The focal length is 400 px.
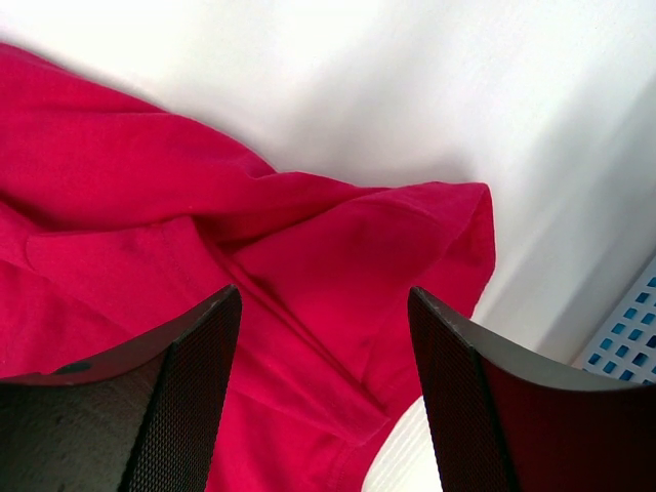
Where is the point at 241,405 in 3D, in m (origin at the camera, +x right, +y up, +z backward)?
(-0.048, -0.087, -0.219)

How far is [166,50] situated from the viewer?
188mm

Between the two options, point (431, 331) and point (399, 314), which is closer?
point (431, 331)

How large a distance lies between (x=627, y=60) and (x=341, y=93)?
0.16 metres

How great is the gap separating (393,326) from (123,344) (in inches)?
5.89

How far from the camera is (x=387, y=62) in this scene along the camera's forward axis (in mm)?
200

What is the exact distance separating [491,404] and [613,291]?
0.694 ft

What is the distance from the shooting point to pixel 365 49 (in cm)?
19.8

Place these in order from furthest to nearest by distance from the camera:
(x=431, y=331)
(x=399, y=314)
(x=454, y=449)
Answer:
(x=399, y=314)
(x=431, y=331)
(x=454, y=449)

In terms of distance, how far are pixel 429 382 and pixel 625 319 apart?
0.551 feet

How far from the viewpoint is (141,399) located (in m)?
0.07

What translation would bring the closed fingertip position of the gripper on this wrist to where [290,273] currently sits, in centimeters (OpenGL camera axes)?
(-1.6, 0.4, -4.8)

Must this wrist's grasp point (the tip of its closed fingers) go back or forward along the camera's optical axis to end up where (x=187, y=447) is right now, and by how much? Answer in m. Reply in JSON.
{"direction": "back", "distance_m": 0.054}

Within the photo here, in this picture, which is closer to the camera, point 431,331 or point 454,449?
point 454,449

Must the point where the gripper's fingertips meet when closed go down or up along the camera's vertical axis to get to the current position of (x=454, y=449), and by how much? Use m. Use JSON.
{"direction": "down", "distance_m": 0.031}

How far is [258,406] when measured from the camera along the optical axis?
0.723 ft

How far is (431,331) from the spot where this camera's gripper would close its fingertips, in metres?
0.05

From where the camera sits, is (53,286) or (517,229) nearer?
(53,286)

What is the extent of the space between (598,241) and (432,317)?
168 millimetres

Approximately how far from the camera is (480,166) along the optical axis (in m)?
0.21

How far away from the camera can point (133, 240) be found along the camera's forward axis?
0.18 meters

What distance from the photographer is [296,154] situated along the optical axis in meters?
0.20

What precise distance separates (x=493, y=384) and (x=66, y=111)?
0.676 feet

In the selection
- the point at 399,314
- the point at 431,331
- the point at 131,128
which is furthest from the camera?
the point at 399,314

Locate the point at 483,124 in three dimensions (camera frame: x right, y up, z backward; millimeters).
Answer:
(81, 64, -210)

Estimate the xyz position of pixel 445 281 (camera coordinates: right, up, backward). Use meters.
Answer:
(0.059, -0.018, -0.206)

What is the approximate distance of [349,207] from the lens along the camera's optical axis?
7.10 inches
